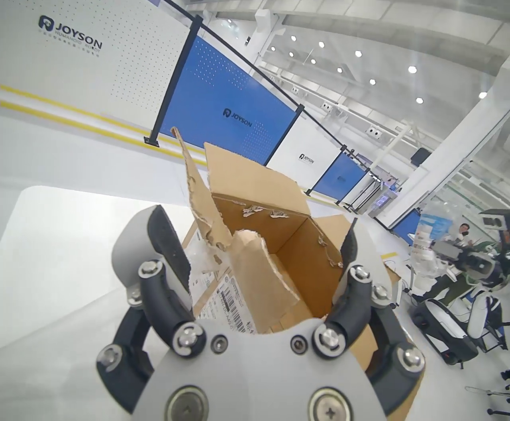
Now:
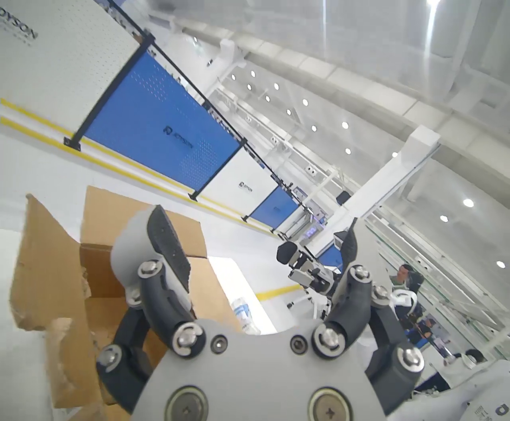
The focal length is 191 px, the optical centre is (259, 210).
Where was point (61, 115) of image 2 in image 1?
[137, 117]
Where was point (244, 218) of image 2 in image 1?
[306, 192]
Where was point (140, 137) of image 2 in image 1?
[203, 124]
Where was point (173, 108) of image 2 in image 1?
[228, 88]
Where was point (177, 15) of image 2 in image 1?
[208, 2]
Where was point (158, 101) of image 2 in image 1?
[214, 84]
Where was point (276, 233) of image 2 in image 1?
[341, 205]
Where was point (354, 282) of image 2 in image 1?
on the gripper
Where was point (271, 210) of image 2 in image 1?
[335, 180]
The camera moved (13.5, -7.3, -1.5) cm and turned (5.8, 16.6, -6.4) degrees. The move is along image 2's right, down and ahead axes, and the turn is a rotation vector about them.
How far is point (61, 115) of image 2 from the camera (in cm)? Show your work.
Same point in image 1: (137, 117)
Lens distortion: too large to triangulate
Depth ~ 145.4 cm
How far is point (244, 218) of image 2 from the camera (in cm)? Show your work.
Same point in image 1: (306, 192)
Lens distortion: small
With the camera's turn undone = (306, 192) rotated by (-5.8, -16.6, 6.4) degrees = (250, 214)
Parallax in x = 250 - 244 = 6 px, too small to triangulate
Depth ~ 381.1 cm
